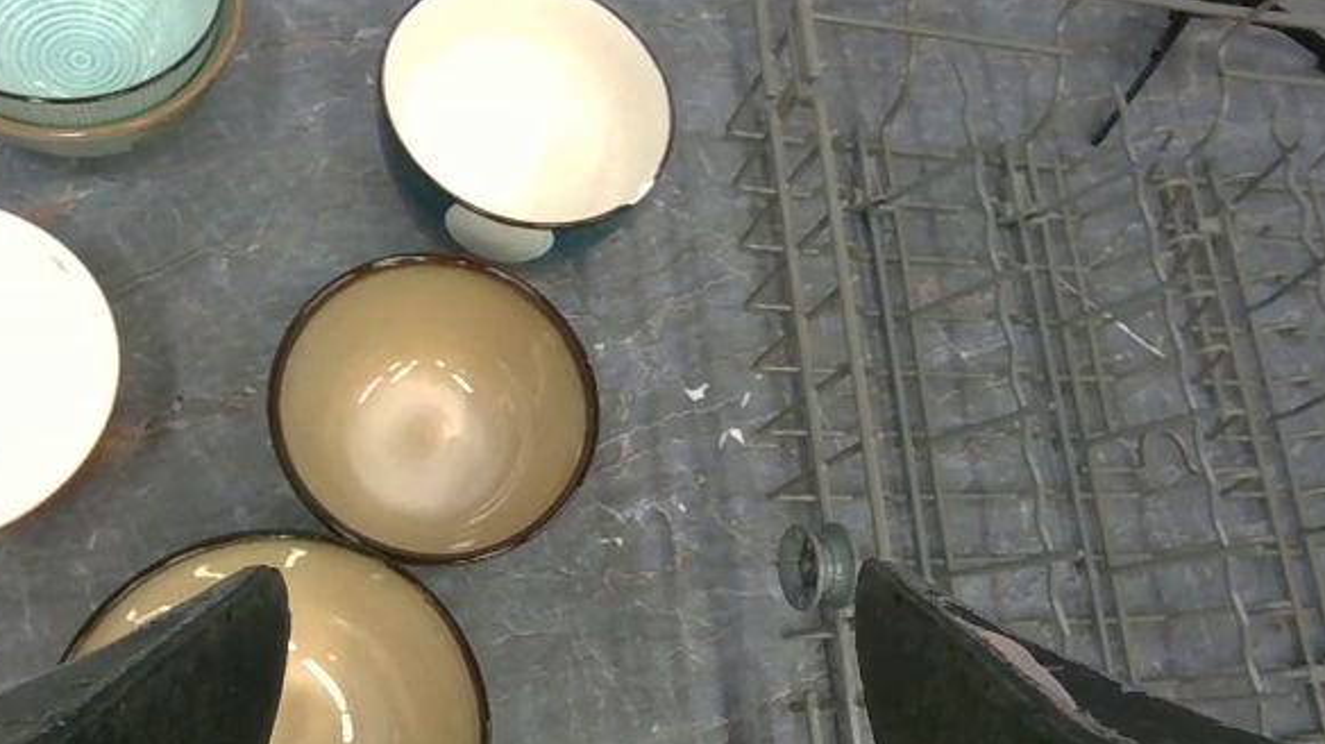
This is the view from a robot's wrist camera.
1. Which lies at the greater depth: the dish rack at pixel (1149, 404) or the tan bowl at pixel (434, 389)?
The more distant is the dish rack.
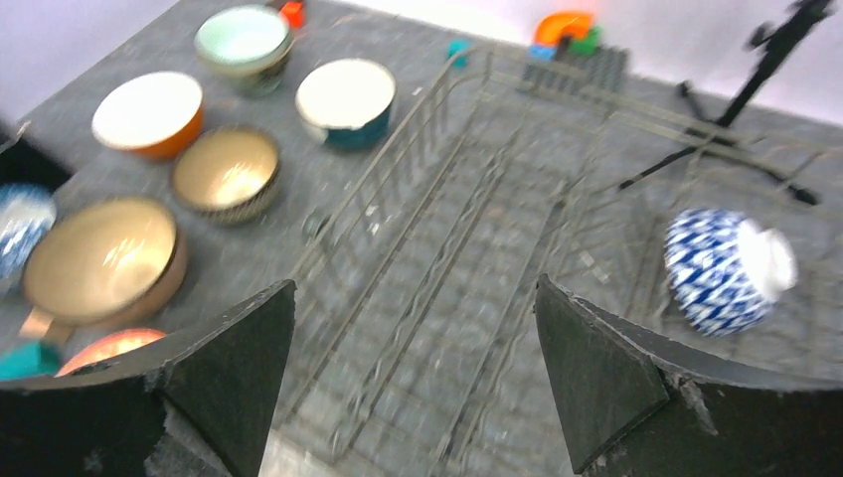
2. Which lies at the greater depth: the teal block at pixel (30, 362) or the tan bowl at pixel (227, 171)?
The more distant is the tan bowl.
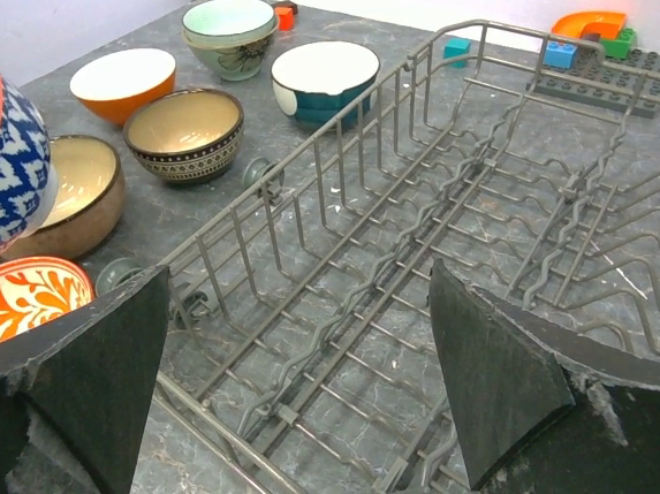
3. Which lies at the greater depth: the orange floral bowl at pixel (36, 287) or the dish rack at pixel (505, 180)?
The more distant is the dish rack.
